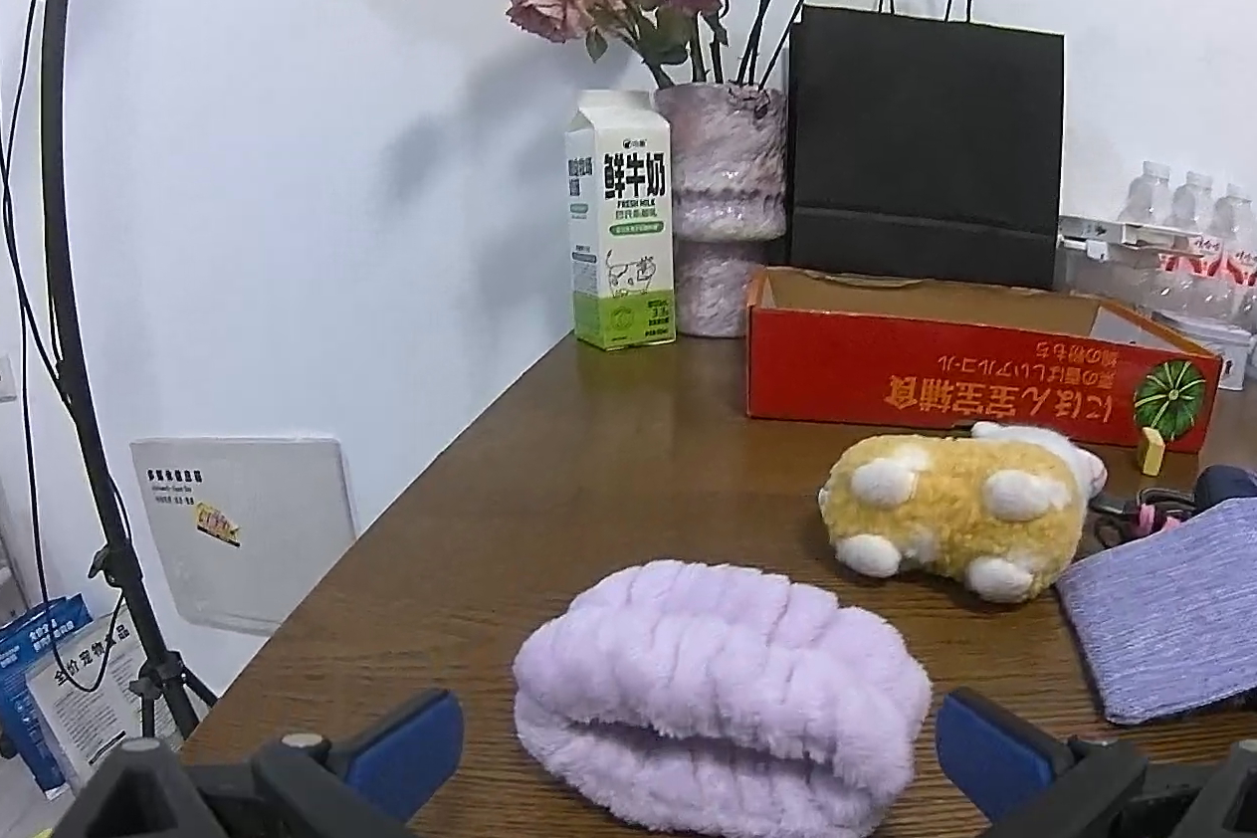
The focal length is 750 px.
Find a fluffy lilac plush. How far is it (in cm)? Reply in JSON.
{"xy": [733, 704], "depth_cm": 15.3}
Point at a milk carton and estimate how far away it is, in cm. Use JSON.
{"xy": [617, 142], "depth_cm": 56.7}
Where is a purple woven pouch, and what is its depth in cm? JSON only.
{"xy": [1248, 596], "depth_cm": 21.3}
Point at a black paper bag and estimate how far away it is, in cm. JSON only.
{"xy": [928, 129], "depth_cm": 58.9}
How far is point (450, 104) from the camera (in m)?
0.705
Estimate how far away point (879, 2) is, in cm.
62.5
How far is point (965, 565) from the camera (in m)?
0.262
